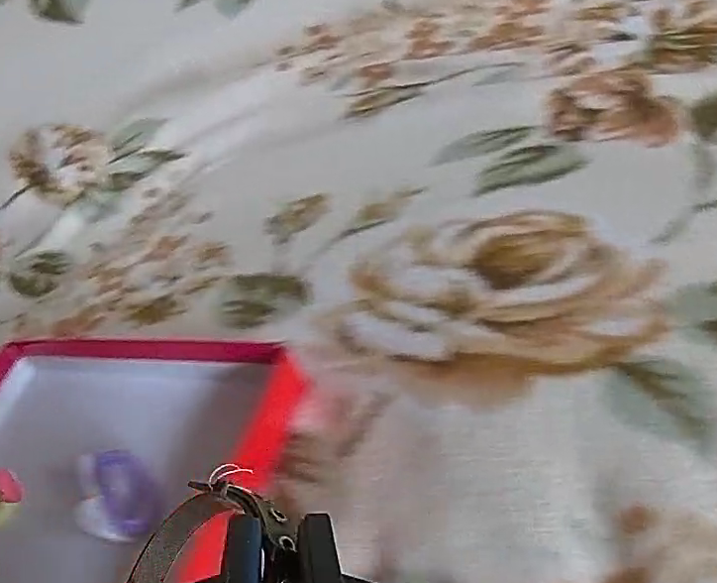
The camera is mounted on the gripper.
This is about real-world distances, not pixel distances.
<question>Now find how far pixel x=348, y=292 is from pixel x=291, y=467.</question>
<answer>Close to 3.7 inches.</answer>
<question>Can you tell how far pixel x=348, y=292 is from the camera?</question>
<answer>12.0 inches, roughly.</answer>
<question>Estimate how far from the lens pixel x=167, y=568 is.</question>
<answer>It's 4.7 inches away.</answer>
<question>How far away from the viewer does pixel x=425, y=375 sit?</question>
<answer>About 10.0 inches.</answer>
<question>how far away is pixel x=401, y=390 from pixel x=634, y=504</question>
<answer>It comes to 4.2 inches.</answer>
